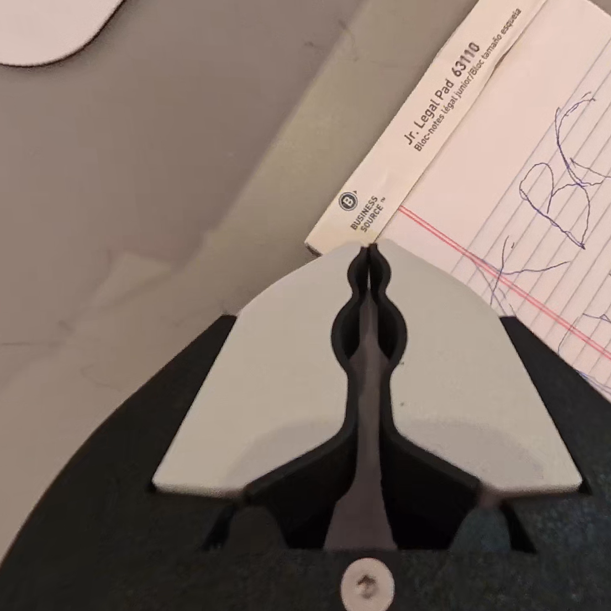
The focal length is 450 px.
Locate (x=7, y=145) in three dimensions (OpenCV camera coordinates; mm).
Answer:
(-95, -54, 162)

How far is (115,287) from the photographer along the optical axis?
159 mm

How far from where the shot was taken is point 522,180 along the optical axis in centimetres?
14.2

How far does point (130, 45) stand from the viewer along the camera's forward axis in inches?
6.22

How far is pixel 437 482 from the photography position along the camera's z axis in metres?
0.066

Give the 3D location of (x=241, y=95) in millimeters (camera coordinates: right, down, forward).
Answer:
(-19, -73, 154)

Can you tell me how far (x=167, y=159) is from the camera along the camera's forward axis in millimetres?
157

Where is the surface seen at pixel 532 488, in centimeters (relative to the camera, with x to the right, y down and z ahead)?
(3.3, 2.6, 6.0)

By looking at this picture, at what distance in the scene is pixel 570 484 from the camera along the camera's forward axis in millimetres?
60

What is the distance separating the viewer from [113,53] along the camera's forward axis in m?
0.159

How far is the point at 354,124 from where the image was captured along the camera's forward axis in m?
0.150

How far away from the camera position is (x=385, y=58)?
149 millimetres
